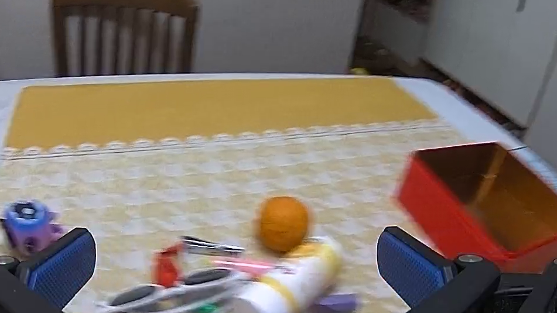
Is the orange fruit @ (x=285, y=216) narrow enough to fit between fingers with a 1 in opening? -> No.
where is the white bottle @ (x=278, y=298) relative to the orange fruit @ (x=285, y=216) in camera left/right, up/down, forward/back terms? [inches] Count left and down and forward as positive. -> (0.5, 1.9, -3.2)
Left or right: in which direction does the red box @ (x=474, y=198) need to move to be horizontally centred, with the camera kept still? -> left
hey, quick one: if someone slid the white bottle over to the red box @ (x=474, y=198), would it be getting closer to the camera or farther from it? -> farther
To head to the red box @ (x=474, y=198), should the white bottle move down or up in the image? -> up
